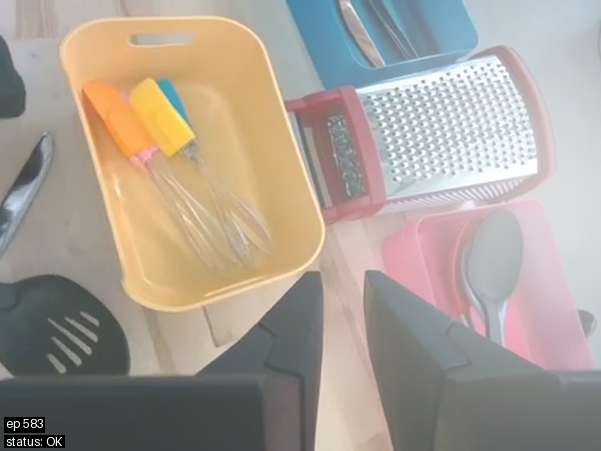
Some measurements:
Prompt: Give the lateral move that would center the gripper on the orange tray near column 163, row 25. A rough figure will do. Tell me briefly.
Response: Roughly 119 millimeters left for the orange tray near column 163, row 25.

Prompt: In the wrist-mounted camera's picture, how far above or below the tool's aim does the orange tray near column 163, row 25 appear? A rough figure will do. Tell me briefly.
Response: Shift 86 millimeters up to line up.

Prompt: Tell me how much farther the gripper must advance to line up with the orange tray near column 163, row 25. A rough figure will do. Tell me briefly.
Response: Something like 231 millimeters.

